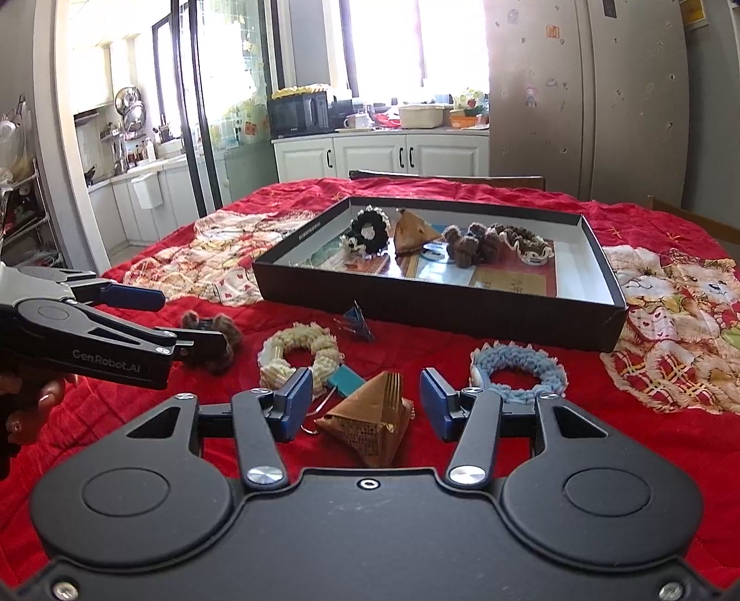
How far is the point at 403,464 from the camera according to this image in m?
0.162

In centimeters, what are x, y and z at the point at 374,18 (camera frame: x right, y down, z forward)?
(4.6, -184.4, 179.1)

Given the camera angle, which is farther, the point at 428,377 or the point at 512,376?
the point at 512,376

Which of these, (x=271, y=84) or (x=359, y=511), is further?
(x=271, y=84)

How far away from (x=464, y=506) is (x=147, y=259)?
1.731ft

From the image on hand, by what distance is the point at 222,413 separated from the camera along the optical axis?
8.4cm

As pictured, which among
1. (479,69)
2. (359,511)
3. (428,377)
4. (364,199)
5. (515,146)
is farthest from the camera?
(479,69)

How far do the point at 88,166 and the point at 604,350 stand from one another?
4.382 metres

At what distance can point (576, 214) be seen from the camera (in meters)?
0.359

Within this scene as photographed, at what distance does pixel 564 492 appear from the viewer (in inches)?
1.80

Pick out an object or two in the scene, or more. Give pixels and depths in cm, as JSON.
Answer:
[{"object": "cream scrunchie", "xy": [301, 356], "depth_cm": 24.4}, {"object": "blue scrunchie", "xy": [521, 372], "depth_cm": 20.6}, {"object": "gold pyramid packet", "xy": [370, 426], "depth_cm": 15.2}, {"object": "box", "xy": [435, 305], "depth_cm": 25.1}]

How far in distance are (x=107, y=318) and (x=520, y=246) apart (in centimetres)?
34.3

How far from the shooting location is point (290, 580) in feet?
0.107

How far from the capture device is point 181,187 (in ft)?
7.521

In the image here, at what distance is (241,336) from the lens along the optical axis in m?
0.264

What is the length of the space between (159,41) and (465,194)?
12.956ft

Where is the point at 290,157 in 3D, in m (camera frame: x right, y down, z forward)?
(-0.494, -0.853, 2.052)

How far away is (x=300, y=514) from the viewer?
0.152 ft
